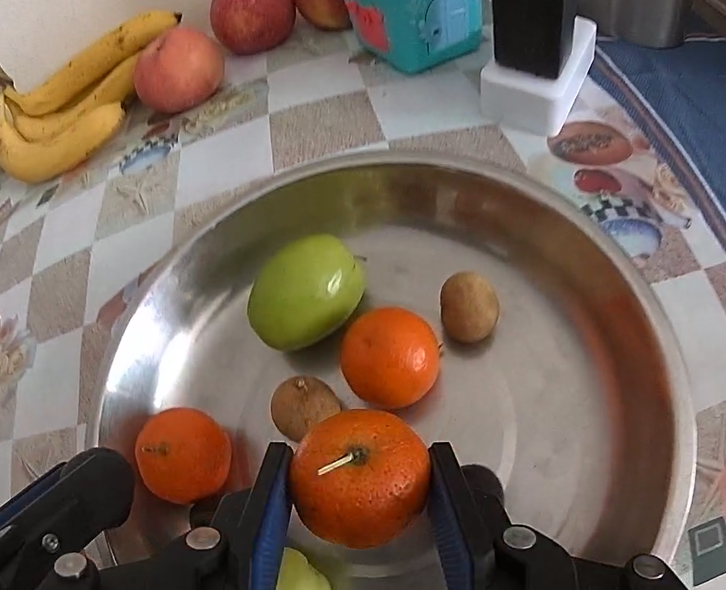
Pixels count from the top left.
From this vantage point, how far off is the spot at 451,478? 9.9 cm
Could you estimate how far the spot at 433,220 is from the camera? 19.4 cm
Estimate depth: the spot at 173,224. 24.3 cm
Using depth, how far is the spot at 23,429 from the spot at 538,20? 36.0 cm
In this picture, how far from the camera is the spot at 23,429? 20.1 cm
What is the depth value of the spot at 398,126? 24.4 cm
